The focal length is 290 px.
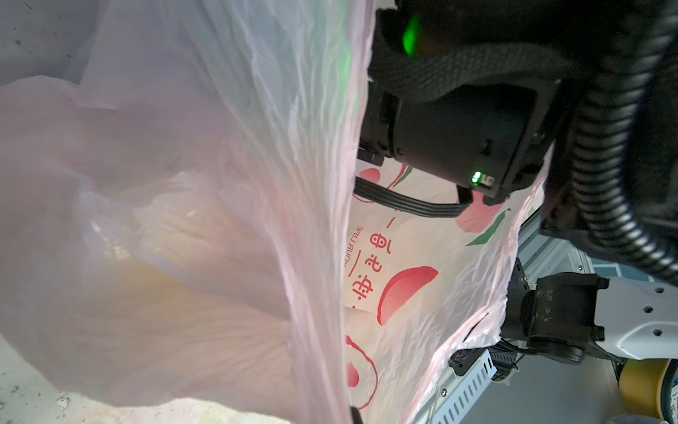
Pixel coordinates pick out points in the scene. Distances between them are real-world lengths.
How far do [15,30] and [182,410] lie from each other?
283 millimetres

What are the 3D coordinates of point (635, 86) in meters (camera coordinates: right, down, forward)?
(0.057, -0.022, 0.058)

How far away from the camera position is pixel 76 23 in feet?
0.76

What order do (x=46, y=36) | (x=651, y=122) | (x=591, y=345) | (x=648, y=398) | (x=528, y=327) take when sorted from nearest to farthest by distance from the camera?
(x=651, y=122) < (x=46, y=36) < (x=591, y=345) < (x=528, y=327) < (x=648, y=398)

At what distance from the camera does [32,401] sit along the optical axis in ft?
0.62

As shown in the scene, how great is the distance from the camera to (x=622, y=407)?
0.58 metres

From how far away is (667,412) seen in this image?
0.51 meters

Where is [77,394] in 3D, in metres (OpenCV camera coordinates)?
(-0.189, 0.123, 0.200)

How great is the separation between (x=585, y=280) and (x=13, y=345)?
1.597 feet

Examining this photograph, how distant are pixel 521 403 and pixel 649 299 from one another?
276 mm

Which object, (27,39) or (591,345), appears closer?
(27,39)

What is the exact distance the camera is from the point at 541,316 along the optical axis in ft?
1.04

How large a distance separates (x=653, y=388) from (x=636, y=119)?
791mm

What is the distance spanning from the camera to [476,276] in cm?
19.7

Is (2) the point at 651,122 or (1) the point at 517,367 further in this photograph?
(1) the point at 517,367

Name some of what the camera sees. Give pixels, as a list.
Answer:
- plastic bag (189, 158)

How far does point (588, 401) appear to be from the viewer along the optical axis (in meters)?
0.52

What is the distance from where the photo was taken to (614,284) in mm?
272
